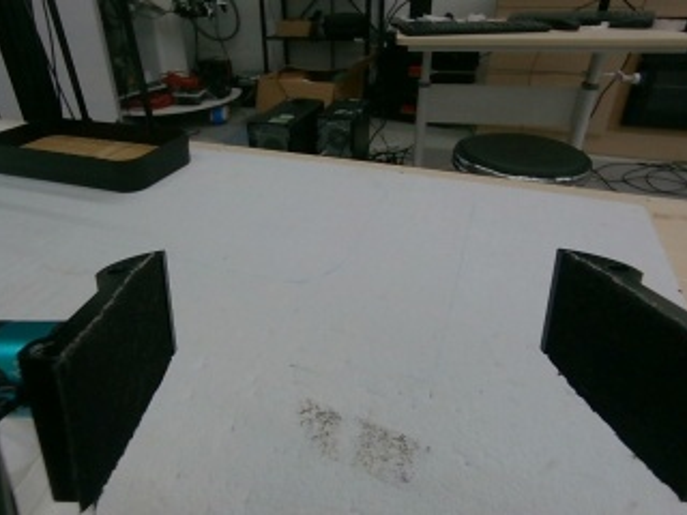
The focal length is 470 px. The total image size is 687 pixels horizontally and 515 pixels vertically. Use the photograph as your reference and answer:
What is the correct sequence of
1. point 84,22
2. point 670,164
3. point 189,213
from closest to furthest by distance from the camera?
point 189,213 → point 84,22 → point 670,164

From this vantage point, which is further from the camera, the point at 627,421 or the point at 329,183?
the point at 329,183

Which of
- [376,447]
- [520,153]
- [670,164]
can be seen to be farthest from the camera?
[670,164]

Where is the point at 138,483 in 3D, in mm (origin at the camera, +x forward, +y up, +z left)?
(169, -85, 77)

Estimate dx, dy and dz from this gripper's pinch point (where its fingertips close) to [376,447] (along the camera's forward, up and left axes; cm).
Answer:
(7.4, -6.9, -1.3)

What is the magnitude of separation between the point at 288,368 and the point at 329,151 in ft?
5.547

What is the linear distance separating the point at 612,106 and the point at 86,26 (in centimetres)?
255.4

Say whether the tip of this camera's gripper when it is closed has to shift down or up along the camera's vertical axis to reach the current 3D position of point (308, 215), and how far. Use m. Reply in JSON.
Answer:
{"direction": "up", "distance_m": 0.039}

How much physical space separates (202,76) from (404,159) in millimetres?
1747

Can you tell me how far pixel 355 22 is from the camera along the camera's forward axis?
9.591 ft

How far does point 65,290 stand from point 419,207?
0.853 ft

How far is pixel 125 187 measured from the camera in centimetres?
39.7

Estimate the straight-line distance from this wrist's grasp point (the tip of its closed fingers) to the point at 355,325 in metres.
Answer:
0.142

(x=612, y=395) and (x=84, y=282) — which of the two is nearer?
(x=612, y=395)

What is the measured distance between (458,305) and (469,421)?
0.080 meters

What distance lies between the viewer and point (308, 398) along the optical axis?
0.680ft

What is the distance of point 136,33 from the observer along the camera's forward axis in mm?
2801

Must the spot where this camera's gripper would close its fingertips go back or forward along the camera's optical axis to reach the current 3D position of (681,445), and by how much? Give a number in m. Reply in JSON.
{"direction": "back", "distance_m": 0.041}

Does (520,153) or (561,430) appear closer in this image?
(561,430)

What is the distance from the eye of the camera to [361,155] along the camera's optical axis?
6.462ft

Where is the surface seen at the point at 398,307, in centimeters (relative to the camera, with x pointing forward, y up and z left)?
(26.4, -2.8, -3.0)

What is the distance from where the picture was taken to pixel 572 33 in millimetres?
1447

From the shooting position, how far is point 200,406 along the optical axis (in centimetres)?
20.1

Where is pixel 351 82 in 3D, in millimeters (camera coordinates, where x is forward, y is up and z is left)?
(2711, 1015, -39)

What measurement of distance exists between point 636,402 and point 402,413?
13.1 cm

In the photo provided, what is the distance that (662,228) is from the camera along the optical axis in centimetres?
36.4

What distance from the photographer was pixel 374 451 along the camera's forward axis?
185 millimetres
